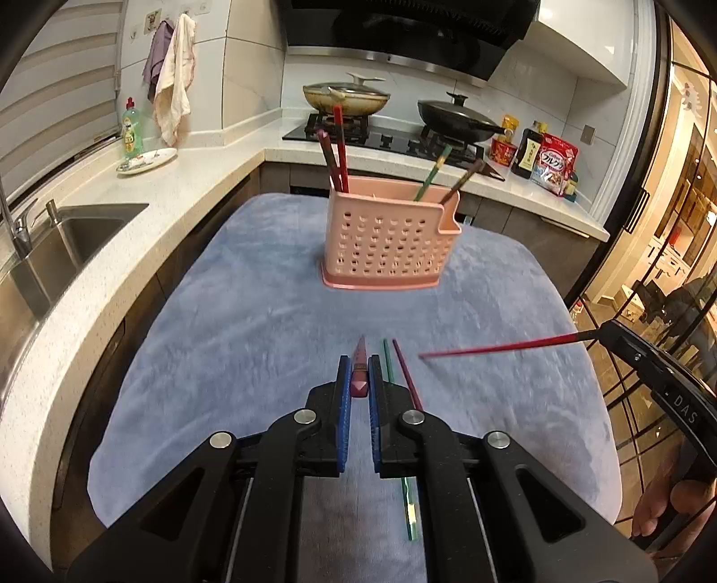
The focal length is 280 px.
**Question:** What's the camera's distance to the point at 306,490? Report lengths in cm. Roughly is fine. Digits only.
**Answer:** 20

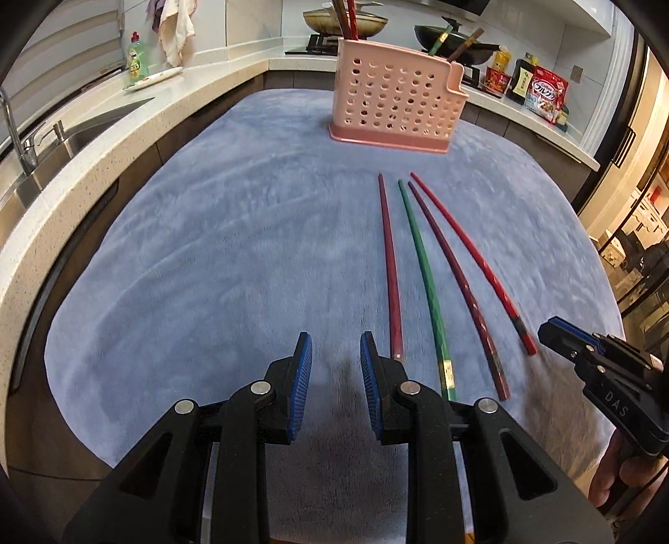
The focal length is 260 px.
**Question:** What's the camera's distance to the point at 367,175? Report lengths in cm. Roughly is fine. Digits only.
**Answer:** 28

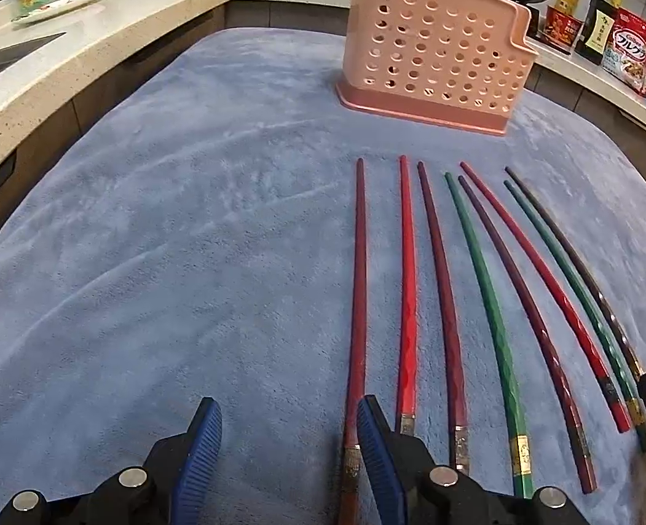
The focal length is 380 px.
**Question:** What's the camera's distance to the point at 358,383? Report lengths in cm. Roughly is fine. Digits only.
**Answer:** 16

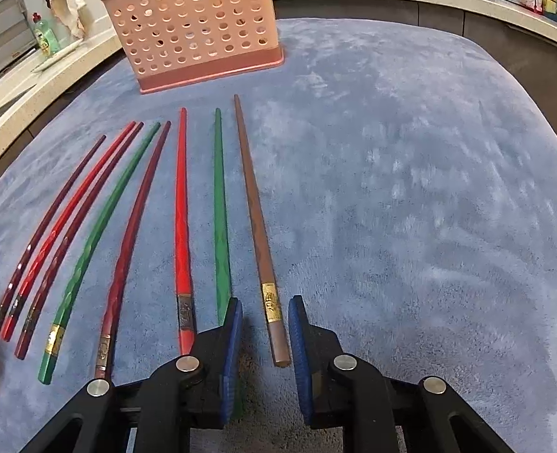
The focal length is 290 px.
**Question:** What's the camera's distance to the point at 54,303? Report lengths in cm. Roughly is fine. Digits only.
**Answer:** 15

